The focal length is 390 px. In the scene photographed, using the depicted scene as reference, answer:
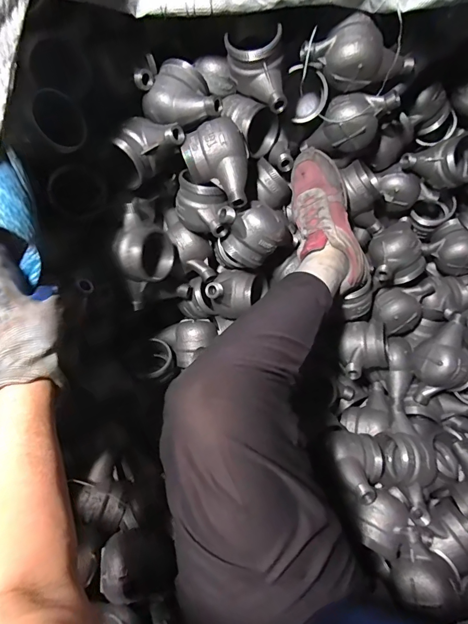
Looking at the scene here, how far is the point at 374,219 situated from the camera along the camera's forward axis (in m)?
0.71

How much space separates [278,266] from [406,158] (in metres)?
0.28

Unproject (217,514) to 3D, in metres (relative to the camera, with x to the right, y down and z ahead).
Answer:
(-0.014, 0.164, 0.315)

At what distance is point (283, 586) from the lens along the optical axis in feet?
1.05

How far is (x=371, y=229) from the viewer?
2.365 ft

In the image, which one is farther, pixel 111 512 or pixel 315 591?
pixel 111 512

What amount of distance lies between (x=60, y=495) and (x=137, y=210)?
16.35 inches

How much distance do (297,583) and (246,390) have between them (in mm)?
164

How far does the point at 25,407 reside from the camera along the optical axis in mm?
328

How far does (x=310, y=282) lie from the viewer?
51.9 cm

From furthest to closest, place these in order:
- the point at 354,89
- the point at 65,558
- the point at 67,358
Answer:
the point at 67,358
the point at 354,89
the point at 65,558

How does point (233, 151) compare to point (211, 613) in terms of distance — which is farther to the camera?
point (233, 151)

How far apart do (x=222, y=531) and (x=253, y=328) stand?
194mm

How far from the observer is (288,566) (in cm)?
32.6

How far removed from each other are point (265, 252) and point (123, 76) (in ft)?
1.04

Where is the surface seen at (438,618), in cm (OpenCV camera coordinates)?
(24.6, 37.0, 46.9)

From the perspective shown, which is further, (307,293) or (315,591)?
(307,293)

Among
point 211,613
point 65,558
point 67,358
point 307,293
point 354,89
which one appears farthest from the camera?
point 67,358

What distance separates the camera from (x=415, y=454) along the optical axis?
59.2cm

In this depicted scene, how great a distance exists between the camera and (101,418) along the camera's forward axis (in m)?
0.64

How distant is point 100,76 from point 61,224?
0.21 meters

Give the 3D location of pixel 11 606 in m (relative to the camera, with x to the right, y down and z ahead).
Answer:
(-0.135, 0.178, 0.235)

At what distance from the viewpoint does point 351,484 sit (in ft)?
1.86
